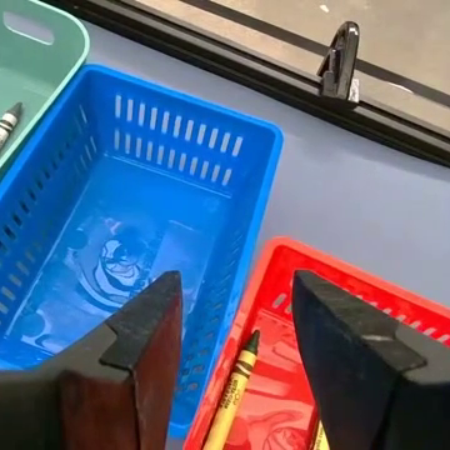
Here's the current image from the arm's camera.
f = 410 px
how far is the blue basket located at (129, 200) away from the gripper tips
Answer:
0.147 m.
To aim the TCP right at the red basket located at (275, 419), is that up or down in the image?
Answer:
In the picture, down.
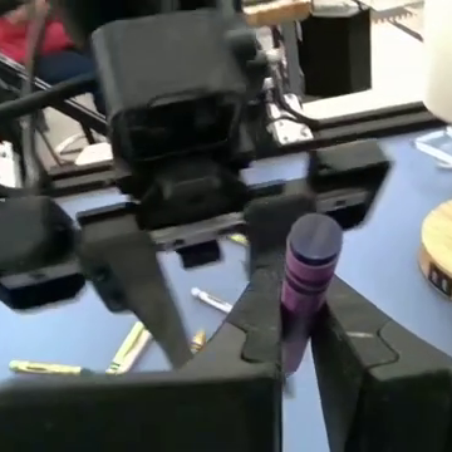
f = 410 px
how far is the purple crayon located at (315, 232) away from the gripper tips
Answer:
0.037 m.
